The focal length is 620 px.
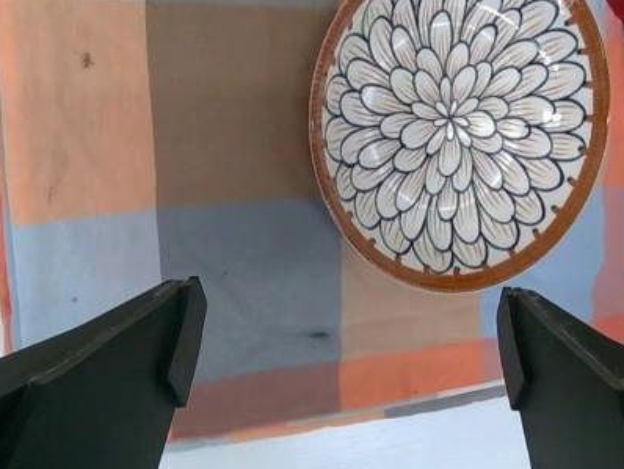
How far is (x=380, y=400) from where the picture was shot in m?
0.399

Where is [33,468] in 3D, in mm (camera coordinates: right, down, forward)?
(-38, 32, 87)

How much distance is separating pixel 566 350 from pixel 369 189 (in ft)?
0.869

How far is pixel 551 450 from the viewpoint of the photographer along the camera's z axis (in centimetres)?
11.1

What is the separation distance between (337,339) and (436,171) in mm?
120

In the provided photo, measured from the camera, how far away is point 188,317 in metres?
0.153

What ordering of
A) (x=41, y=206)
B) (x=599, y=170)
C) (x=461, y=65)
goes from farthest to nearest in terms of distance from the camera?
(x=599, y=170), (x=461, y=65), (x=41, y=206)

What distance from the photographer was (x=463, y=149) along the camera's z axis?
38.2 centimetres

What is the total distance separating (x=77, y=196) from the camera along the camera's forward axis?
31.2cm

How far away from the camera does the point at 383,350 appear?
392 millimetres

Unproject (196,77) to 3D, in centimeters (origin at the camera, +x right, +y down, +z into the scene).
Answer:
(-5.8, -8.0, 32.0)

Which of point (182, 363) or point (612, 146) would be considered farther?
point (612, 146)

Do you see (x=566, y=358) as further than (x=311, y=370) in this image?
No

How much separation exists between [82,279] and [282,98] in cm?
14.0

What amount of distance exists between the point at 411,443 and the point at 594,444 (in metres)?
0.361

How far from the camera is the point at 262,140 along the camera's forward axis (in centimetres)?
33.8

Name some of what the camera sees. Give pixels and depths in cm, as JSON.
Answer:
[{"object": "plate", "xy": [461, 110], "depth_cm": 37.5}]

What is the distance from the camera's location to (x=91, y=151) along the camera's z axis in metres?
0.310
